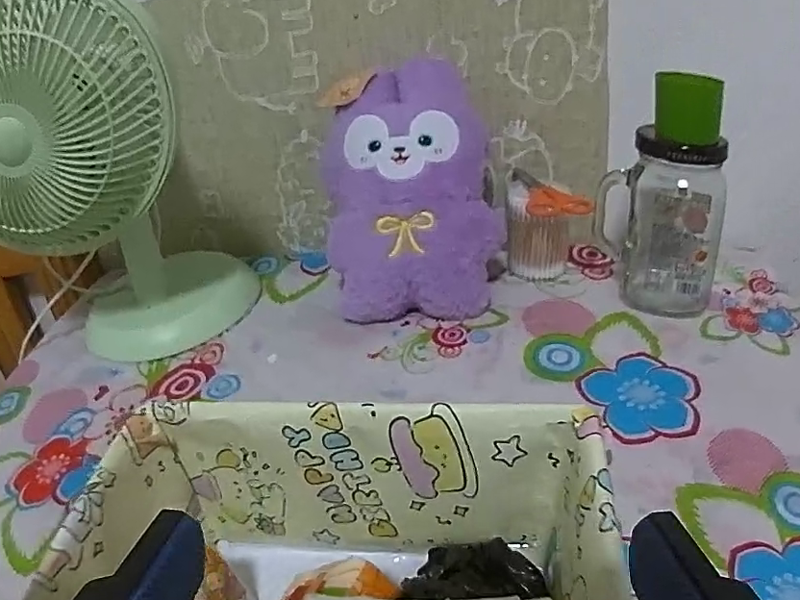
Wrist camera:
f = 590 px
Consider two claims. First: the green fan is farther from the lens than the purple plush. Second: the purple plush is farther from the lens than the green fan. Which one is wrong, the first claim or the second claim?

the first claim

Reading the objects left to right like words in a sentence, does the purple plush come before or after the green fan?

after

In image pixels, stepping by dx = x of the green fan minus x of the purple plush moves you which way, left or right?

left

Towing the purple plush and the green fan away from the lens together, is the green fan the trailing one?

yes

